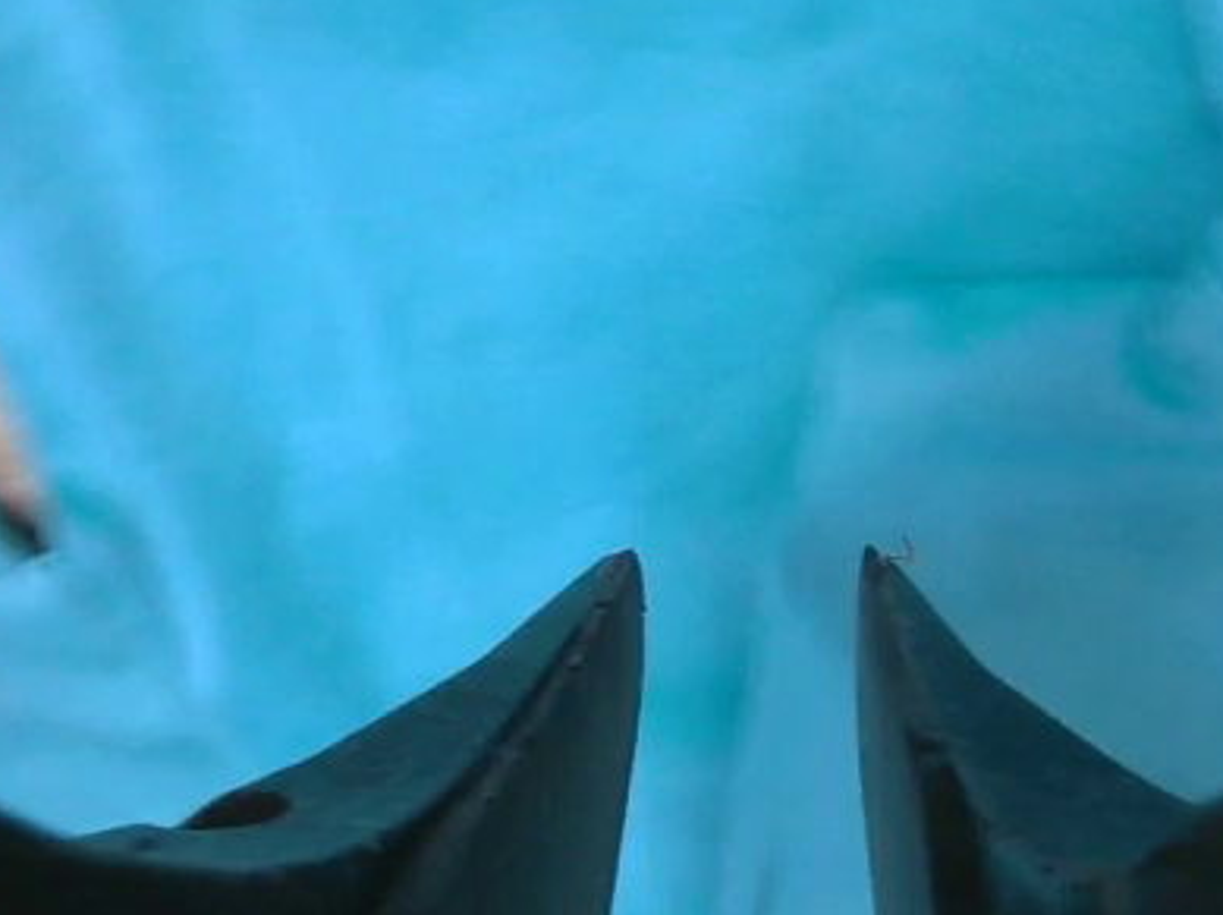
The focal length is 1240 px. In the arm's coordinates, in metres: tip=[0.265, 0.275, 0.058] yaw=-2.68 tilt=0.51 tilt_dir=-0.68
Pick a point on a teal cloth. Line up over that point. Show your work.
Teal cloth: pixel (1130, 149)
Spot straight below the gripper: (806, 471)
Error right in the picture ~ 0.041 m
Error up in the picture ~ 0.047 m
Picture right, in the arm's axes = (cos(yaw), sin(yaw)) = (cos(-2.68), sin(-2.68)) = (-0.895, -0.445)
Picture up, in the arm's axes = (-sin(yaw), cos(yaw)) = (0.445, -0.895)
Move = error right * picture right + error up * picture up = 0.041 * (-0.895, -0.445) + 0.047 * (0.445, -0.895) = (-0.016, -0.060) m
New position = tip + move = (0.265, 0.275) + (-0.016, -0.060) = (0.249, 0.215) m
Distance to move = sqrt((-0.016)**2 + (-0.060)**2) = 0.062 m
Already lined up (within 0.02 m)? 0.062 >= 0.02, so no
